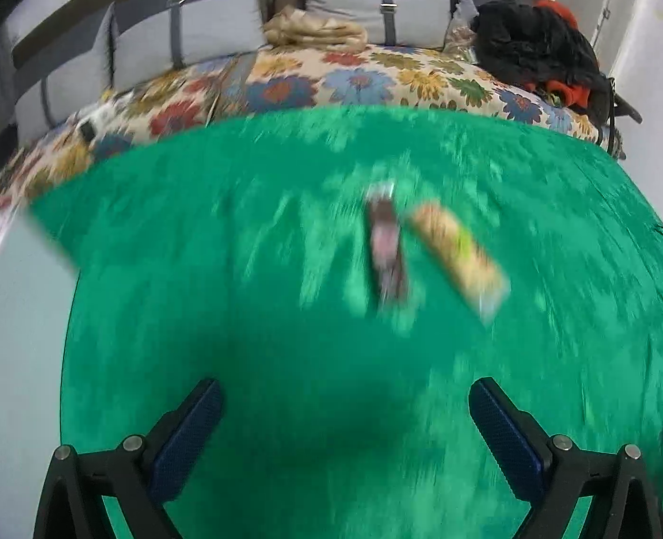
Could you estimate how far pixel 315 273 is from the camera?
0.669ft

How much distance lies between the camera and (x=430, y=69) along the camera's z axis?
66.8 cm

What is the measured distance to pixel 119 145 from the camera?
1.677 feet

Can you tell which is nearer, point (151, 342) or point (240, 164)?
point (151, 342)

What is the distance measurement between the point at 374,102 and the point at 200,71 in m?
0.55

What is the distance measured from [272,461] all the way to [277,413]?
2.9 centimetres

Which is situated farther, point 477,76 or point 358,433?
point 477,76

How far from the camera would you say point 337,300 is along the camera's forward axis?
193 millimetres

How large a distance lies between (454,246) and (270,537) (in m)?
0.23

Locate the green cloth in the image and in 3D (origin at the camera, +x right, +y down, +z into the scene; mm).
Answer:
[294,330], at (-23, 38, 181)

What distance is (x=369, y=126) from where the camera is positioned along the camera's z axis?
1.023 feet

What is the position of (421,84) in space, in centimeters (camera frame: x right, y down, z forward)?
(20.9, -45.2, 58.3)

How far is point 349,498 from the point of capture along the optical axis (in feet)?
0.41

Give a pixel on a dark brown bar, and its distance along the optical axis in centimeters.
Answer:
[387, 249], 19.8 centimeters

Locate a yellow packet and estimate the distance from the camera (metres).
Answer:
[459,256], 0.196 metres

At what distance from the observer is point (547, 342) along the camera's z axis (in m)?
0.17

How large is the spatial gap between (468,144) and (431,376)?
11.07 inches

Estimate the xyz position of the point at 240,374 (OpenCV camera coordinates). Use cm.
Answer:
(-5.6, 6.3, 16.5)

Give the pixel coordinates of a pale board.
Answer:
(9,349)

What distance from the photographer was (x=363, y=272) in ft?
0.67
